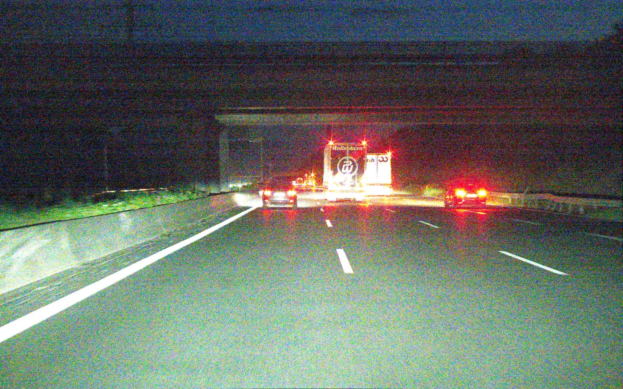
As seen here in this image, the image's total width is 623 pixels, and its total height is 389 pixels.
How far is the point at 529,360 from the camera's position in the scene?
379 inches

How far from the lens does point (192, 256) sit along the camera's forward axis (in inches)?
868

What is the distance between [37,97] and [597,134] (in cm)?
4134

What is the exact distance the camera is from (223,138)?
58009 millimetres

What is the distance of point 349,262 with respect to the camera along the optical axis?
2051cm

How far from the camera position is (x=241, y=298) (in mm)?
14544

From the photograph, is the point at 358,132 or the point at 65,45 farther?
the point at 358,132

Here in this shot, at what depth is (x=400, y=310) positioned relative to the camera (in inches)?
525

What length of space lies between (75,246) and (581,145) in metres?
63.4

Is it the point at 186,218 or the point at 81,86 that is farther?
the point at 81,86

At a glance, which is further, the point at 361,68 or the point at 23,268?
the point at 361,68

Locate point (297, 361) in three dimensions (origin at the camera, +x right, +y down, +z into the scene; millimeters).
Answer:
(-100, 1453, 9501)

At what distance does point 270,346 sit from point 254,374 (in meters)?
1.49

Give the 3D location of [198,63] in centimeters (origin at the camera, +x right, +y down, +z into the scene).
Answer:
(-478, -547, 4798)

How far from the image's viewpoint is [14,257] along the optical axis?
15.6 metres

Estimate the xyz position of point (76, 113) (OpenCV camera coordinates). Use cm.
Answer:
(-1215, -400, 5802)

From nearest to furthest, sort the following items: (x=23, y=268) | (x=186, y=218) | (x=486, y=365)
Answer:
(x=486, y=365), (x=23, y=268), (x=186, y=218)

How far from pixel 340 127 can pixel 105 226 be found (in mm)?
51079

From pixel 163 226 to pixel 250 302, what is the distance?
1629cm

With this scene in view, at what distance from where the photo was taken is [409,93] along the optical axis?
5072 centimetres

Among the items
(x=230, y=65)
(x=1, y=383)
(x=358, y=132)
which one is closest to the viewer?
(x=1, y=383)

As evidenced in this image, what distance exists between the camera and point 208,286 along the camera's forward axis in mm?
16280

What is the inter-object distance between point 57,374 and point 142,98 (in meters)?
42.5
